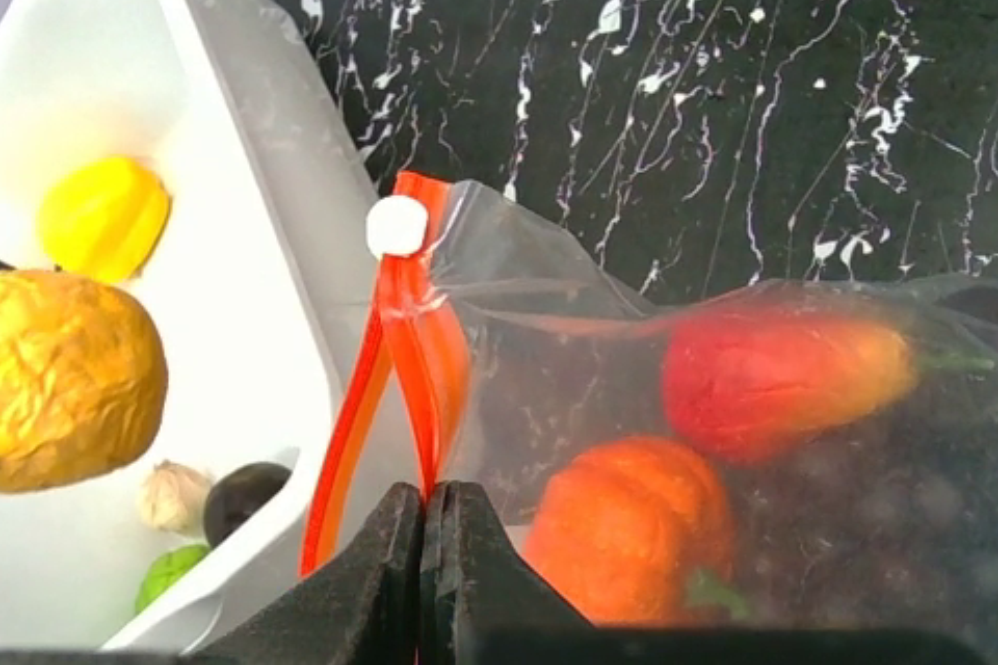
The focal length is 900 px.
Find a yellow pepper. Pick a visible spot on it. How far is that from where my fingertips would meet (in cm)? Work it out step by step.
Where the fingertips would meet: pixel (427, 499), depth: about 14.9 cm
Yellow pepper: pixel (104, 208), depth: about 64.2 cm
Ahead = object depth - fingertip depth = 64.2 - 14.9 = 49.3 cm
Right of the fingertips: about -25.8 cm
Down from the fingertips: about -15.1 cm
Straight-line distance = sqrt(ahead^2 + right^2 + down^2) = sqrt(49.3^2 + (-25.8)^2 + (-15.1)^2) = 57.7 cm
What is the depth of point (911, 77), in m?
0.362
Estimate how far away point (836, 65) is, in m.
0.382
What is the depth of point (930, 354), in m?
0.347
